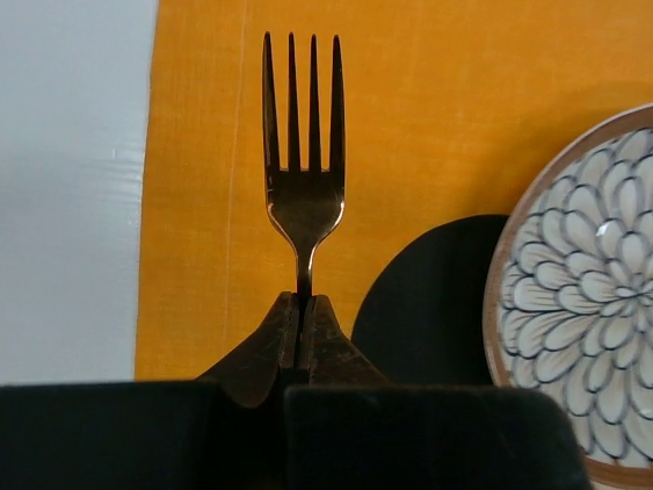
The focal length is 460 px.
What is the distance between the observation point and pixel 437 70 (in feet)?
0.80

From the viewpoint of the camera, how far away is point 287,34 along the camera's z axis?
0.776 ft

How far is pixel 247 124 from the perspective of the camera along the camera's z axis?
0.786 feet

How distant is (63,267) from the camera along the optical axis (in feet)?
0.79

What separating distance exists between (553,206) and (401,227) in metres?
0.08

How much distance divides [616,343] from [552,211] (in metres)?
0.09

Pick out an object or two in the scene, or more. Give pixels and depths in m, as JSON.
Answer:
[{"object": "dark metal fork", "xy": [304, 188], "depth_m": 0.143}]

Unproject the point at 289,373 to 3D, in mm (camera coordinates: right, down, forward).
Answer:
(-7, 24, 83)

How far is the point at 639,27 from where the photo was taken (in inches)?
9.77

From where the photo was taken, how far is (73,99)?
233 mm

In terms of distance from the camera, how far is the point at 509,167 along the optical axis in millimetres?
250

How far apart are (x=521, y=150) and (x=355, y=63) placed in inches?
4.02

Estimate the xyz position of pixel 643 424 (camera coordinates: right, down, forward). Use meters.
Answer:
(0.182, 0.103, 0.258)

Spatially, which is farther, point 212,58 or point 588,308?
point 588,308

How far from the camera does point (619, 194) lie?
250 millimetres

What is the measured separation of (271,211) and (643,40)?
0.791 ft
